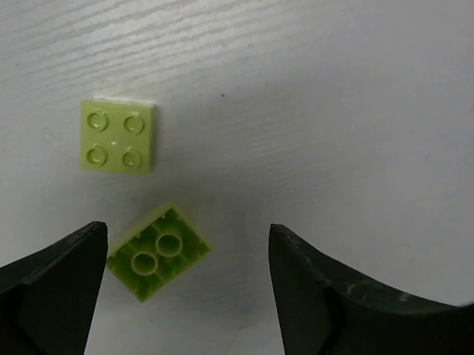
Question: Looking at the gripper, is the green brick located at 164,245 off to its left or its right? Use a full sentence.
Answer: To reach the green brick located at 164,245, the hand has to go left.

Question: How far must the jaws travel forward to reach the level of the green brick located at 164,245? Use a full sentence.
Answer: The forward offset of the green brick located at 164,245 from the gripper's fingertips along the gripper's pointing direction is 1.1 centimeters.

